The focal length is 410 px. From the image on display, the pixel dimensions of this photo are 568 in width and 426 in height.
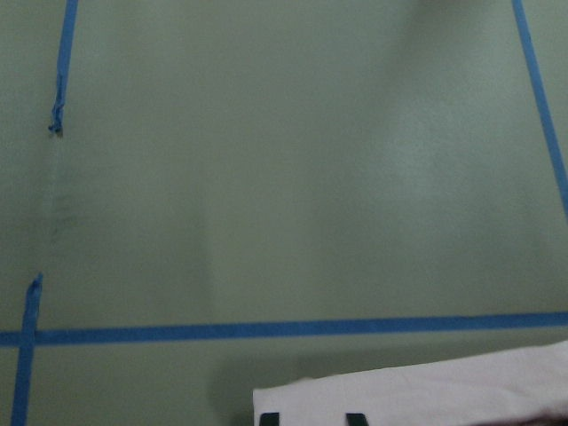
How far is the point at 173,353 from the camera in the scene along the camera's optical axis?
0.912ft

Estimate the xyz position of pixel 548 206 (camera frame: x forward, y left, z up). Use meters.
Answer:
(0.321, -0.206, 0.007)

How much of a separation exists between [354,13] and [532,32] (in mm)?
163

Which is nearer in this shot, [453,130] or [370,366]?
[370,366]

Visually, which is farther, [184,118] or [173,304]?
[184,118]

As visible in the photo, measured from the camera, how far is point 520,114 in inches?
13.58

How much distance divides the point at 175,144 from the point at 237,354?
16.4 centimetres

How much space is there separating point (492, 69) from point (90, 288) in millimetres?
367

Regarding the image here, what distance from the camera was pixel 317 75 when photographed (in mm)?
345

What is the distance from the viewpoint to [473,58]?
14.11 inches

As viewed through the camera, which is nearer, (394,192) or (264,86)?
(394,192)

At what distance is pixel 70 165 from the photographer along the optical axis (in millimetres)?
313

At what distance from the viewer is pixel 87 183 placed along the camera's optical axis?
309mm

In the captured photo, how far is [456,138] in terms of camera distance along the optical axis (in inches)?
13.15

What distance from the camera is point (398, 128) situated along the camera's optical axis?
334 millimetres

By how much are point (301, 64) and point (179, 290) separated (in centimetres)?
20.8

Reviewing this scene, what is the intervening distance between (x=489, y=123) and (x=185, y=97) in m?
0.250

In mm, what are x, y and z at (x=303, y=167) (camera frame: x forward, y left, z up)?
(320, -14, 37)

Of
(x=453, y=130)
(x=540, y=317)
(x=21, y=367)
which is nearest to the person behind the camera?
(x=21, y=367)

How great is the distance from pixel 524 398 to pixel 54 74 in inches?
16.65

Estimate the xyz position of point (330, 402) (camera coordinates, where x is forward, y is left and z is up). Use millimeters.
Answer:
(265, -30, -120)

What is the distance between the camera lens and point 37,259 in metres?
0.292

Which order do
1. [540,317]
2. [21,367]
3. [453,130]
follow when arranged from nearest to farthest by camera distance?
[21,367] < [540,317] < [453,130]
